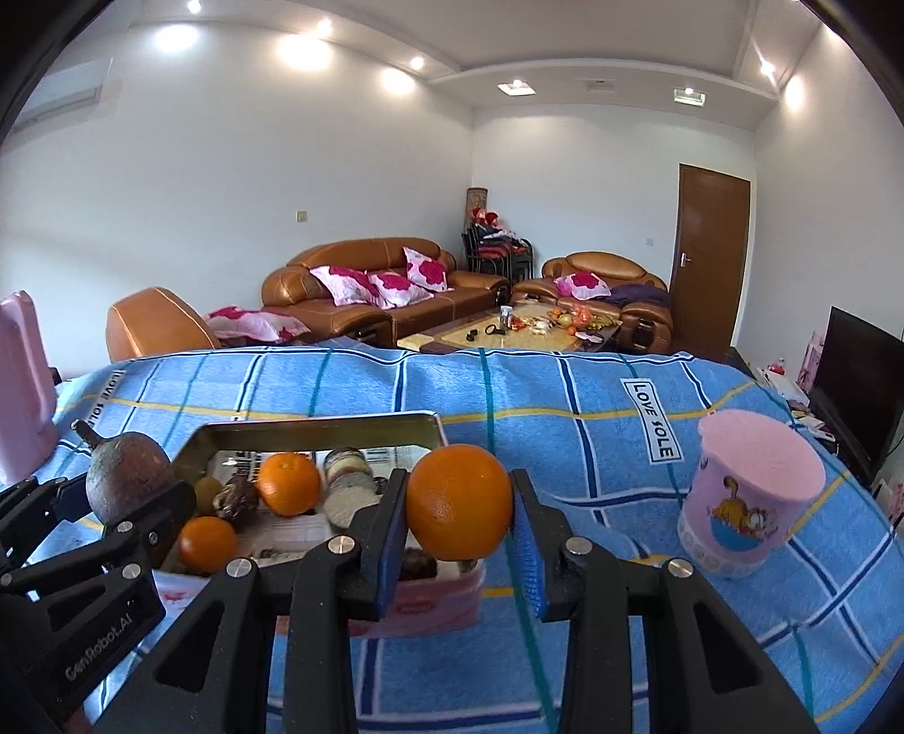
Which is it in the photo: is the blue plaid cloth at pixel <560, 416> to the left or to the right of the pink cartoon cup? -> left
What horizontal direction, left or right, takes the orange at pixel <459, 490> to the pink cartoon cup in this picture? -> right
Measured from the blue plaid cloth at pixel <560, 416>, is the pink cartoon cup up or down in the camera frame? -> down
Is the orange at pixel <459, 490> narrow enough relative to a 0.01m gripper opening? (yes/no) -> no
From where the camera sits, is the pink cartoon cup closer or farther than the blue plaid cloth at pixel <560, 416>? -> closer
Camera-relative depth: does the pink cartoon cup move closer or farther to get to the orange at pixel <459, 490>? -> closer
